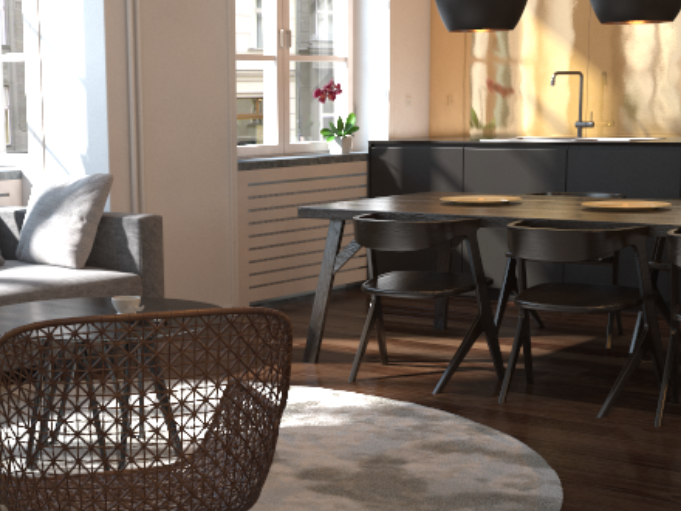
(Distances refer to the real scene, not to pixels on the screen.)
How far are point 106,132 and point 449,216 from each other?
6.14 ft

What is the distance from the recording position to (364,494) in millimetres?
3970

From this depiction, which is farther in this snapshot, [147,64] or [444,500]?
[147,64]

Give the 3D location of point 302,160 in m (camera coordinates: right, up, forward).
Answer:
(-0.22, 0.53, 7.74)

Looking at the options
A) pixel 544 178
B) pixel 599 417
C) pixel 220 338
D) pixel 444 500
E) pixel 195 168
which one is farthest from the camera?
pixel 544 178

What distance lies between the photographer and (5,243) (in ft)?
21.1

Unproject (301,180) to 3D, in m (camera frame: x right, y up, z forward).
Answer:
(-0.23, 0.43, 8.00)

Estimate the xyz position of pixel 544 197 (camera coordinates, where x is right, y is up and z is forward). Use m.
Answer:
(0.92, 0.26, 6.38)

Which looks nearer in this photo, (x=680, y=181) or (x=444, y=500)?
(x=444, y=500)

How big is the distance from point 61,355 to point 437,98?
498 cm

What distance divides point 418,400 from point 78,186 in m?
1.84

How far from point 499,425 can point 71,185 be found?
2.29m

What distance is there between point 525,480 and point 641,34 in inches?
174

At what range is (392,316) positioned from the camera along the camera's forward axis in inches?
287

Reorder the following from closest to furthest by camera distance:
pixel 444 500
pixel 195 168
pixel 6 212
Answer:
pixel 444 500 → pixel 6 212 → pixel 195 168

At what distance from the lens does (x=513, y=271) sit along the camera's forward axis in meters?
6.70

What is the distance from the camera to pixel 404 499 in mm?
3928

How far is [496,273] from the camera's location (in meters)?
7.81

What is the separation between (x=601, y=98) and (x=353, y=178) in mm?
1479

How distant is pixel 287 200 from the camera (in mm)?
7648

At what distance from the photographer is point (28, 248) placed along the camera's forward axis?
6.00 m

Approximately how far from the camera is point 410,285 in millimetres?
5562

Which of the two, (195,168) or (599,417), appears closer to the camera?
(599,417)
